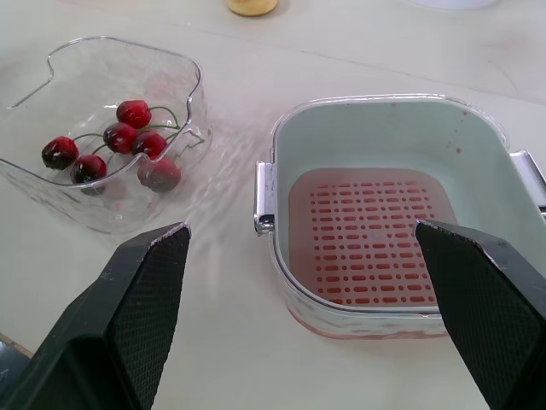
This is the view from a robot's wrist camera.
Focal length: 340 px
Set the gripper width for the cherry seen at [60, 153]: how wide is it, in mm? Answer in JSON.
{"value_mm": 30}

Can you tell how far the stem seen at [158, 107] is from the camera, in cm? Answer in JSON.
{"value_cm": 34.2}

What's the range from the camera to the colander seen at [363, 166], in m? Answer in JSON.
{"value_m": 0.274}

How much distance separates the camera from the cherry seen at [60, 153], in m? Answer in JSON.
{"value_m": 0.296}

